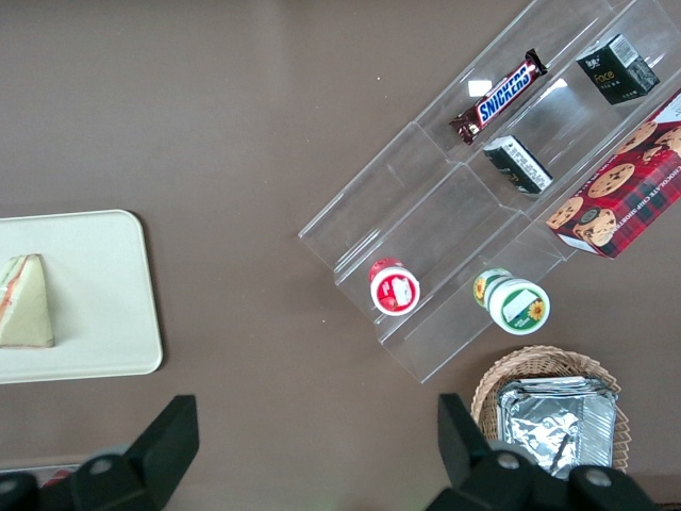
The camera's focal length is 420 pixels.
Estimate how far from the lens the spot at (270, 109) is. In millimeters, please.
590mm
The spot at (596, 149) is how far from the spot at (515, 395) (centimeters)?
35cm
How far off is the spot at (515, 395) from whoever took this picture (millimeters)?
597mm
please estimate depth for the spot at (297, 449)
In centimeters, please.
68cm
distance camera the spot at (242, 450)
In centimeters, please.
68cm
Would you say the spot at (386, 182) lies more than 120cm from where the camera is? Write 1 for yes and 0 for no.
0
